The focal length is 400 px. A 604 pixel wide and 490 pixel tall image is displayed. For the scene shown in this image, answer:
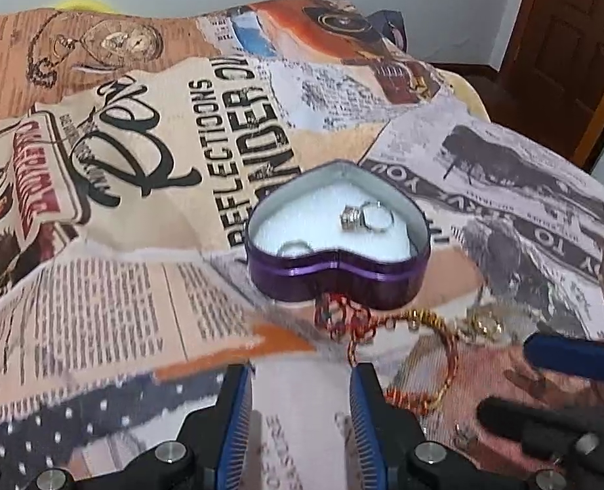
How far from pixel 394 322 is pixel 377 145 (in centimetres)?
18.1

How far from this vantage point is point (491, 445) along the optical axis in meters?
0.153

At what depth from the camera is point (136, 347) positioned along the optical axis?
0.522ft

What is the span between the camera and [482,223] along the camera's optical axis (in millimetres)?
259

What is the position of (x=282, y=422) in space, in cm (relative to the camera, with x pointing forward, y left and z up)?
(14.3, 0.8, -6.7)

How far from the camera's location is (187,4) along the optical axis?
120.5 centimetres

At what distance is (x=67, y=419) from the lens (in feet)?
0.425

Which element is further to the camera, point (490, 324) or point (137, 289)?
point (490, 324)

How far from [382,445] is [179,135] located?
0.995 ft

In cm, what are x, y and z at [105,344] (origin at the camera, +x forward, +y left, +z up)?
(15.8, 8.6, -4.2)

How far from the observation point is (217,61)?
0.396 m

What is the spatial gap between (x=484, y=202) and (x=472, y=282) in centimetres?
8.9

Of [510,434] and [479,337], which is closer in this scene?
[510,434]

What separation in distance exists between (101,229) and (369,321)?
171 mm

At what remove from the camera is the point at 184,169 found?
29.6cm

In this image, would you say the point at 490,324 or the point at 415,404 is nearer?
the point at 415,404

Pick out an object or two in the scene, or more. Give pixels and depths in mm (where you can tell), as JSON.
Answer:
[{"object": "heart-shaped purple tin", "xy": [341, 272], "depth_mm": 203}, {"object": "bed", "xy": [530, 168], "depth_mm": 330}, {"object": "plain ring", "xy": [295, 245]}, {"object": "stone-set ring", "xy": [365, 216]}]

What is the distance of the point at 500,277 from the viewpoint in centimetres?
23.1
